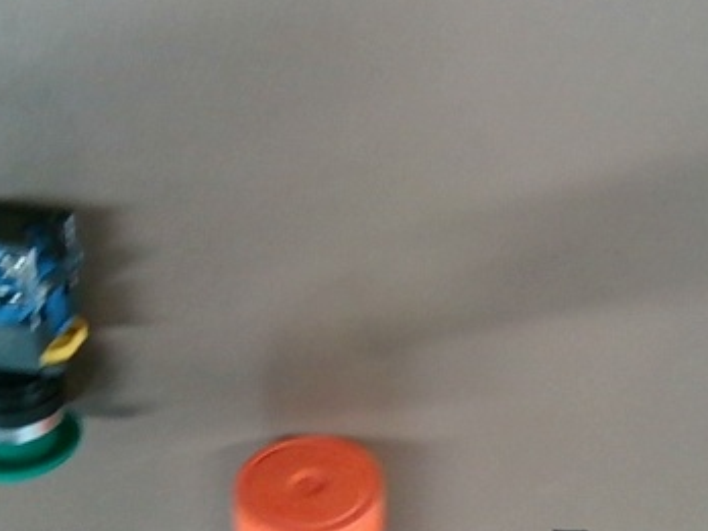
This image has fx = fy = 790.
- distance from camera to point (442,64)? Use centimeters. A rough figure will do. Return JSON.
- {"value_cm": 21}
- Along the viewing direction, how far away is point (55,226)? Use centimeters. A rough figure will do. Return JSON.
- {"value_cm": 23}
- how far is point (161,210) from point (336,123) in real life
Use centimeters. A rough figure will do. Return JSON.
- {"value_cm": 6}
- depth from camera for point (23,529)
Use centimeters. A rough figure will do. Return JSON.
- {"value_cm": 29}
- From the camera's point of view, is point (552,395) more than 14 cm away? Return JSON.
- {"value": true}
